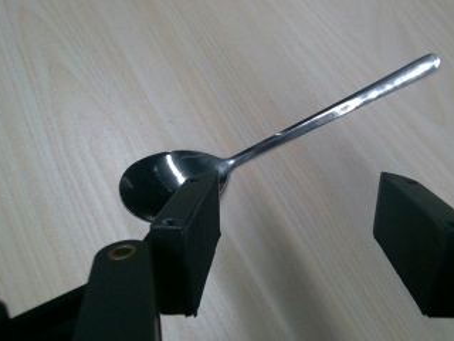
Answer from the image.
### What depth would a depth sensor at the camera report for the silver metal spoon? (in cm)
14.1 centimetres

